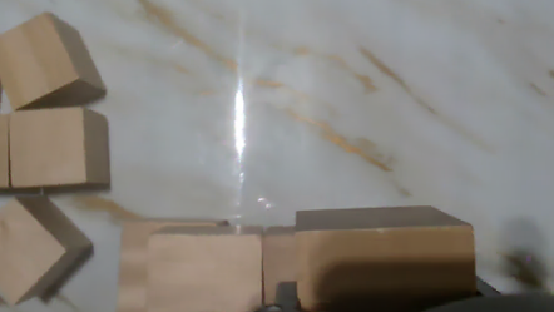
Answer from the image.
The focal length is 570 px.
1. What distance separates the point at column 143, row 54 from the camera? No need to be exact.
It's 42 cm away.
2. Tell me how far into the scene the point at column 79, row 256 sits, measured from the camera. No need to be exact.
Its depth is about 41 cm.
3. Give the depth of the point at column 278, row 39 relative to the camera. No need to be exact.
It's roughly 42 cm from the lens.
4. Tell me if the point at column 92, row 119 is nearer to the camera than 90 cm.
Yes.
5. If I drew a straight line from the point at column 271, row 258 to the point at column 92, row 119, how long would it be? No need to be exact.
The distance is about 17 cm.
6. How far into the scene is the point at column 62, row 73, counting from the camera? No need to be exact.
It's 37 cm away.
